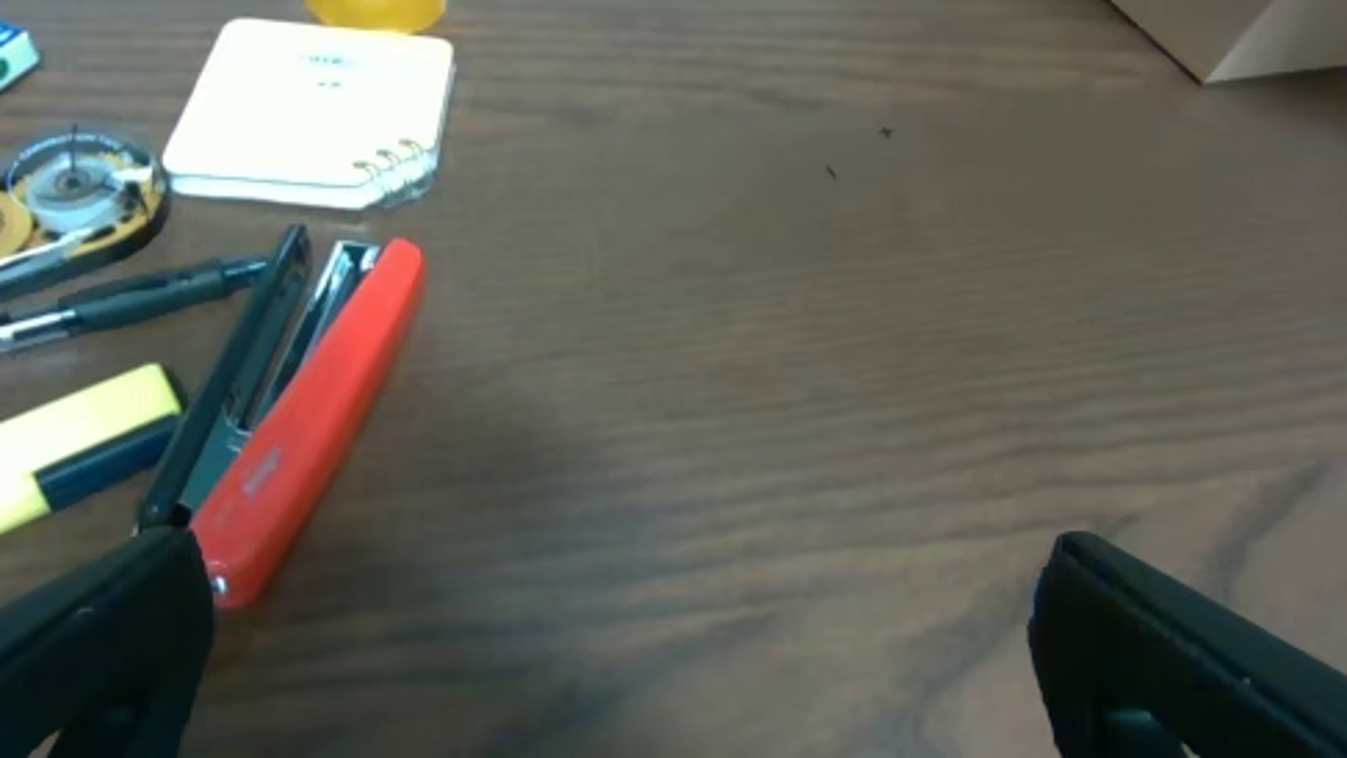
Prompt: If a crop mistakenly cut the notebook out of the photo, which half was kept, left or right?
Response: right

Prompt: Suppose a robot must pull the notebook, not push it, so it ends up further off-centre in the image. Which side of the notebook should the gripper hold, left or right?
Response: left

